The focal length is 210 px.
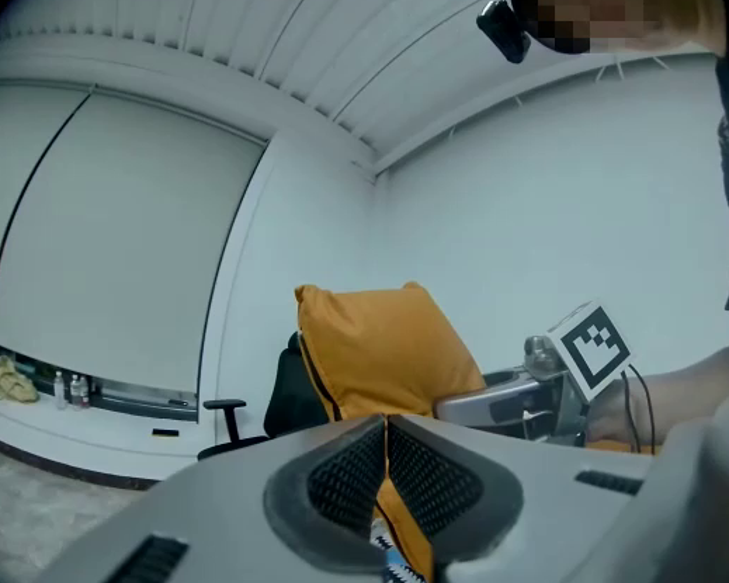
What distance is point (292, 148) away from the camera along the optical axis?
4.853 ft

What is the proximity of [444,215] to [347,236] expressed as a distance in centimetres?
75.1

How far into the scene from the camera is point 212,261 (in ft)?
4.010

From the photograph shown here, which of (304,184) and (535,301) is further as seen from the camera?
(304,184)

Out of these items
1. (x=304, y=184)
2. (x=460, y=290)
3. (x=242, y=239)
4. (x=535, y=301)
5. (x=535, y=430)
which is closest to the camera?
(x=535, y=430)

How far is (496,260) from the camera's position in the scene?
3.082 ft

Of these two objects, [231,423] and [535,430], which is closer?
[535,430]

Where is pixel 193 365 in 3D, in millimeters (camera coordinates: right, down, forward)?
(-1052, 427, 1062)

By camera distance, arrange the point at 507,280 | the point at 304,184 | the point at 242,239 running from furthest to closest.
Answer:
the point at 304,184 > the point at 242,239 > the point at 507,280

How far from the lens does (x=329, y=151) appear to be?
168.6 centimetres

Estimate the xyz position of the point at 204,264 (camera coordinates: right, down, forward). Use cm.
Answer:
(-101.1, -18.5, 118.9)

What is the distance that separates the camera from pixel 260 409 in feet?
3.627

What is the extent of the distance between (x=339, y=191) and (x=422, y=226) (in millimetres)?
762

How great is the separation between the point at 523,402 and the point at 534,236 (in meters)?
1.004

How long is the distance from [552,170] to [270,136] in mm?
1925

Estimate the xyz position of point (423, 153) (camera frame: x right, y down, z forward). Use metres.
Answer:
(0.479, -1.179, 1.617)

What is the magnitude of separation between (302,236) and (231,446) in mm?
1332

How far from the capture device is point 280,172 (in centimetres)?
140.3

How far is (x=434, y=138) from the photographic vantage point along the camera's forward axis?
61.47 inches

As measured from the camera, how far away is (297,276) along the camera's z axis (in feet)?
4.545

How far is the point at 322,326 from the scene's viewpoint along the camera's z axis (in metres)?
0.158

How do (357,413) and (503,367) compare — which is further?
(503,367)

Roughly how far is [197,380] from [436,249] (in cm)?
168.1
